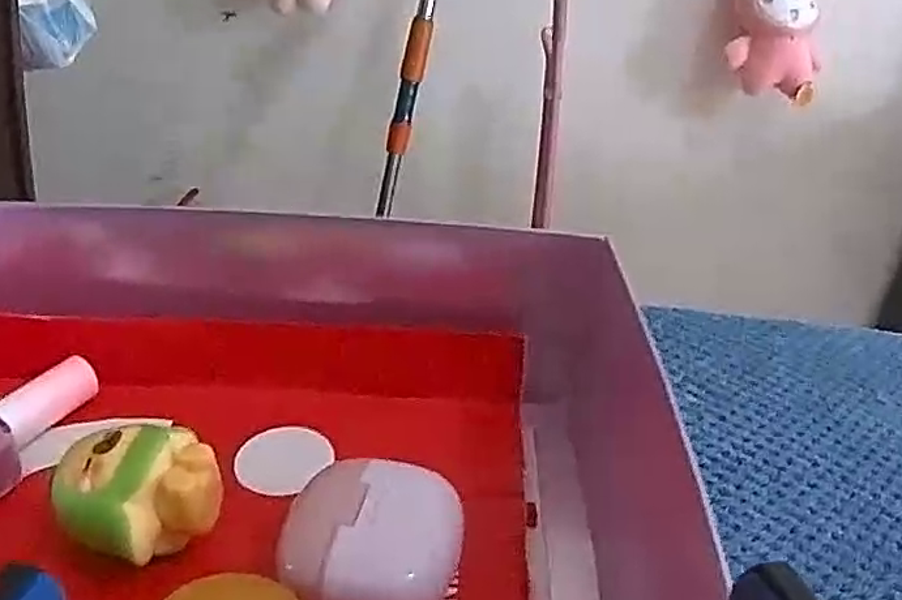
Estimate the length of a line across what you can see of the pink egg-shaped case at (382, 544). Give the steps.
True span ≈ 4.6 cm
Edge pixels: (281, 532), (460, 554)
Span in the image = √((460 − 281)² + (554 − 532)²) = 180 px
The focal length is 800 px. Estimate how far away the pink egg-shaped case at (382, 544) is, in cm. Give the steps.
Depth = focal length × true span ÷ span in the image = 800 × 4.6 ÷ 180 = 20.4 cm
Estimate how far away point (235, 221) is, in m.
0.265
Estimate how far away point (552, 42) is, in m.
1.088
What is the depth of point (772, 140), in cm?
124.2
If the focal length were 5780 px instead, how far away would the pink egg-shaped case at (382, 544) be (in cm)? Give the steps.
Depth = focal length × true span ÷ span in the image = 5780 × 4.6 ÷ 180 = 147.7 cm
